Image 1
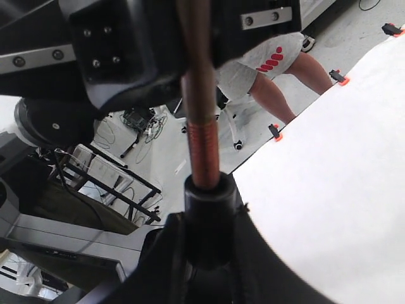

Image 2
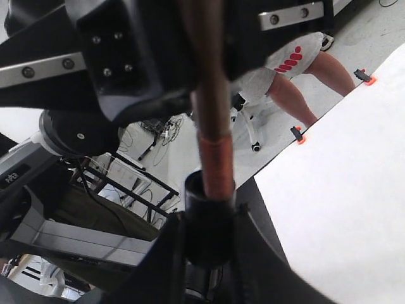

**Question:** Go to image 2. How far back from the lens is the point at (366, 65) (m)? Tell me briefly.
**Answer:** 1.84 m or so.

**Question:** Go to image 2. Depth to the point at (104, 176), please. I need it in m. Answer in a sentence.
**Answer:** It's 2.41 m away.

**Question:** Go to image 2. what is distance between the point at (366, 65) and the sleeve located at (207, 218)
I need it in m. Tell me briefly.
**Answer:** Roughly 2.03 m.

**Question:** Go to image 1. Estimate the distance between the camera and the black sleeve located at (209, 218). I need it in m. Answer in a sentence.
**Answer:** I'd say 0.10 m.

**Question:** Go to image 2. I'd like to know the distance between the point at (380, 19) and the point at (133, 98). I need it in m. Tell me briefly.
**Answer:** Approximately 2.34 m.

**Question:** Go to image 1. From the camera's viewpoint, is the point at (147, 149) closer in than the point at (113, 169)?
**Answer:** No

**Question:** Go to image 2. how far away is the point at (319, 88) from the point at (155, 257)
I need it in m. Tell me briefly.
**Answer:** roughly 2.16 m

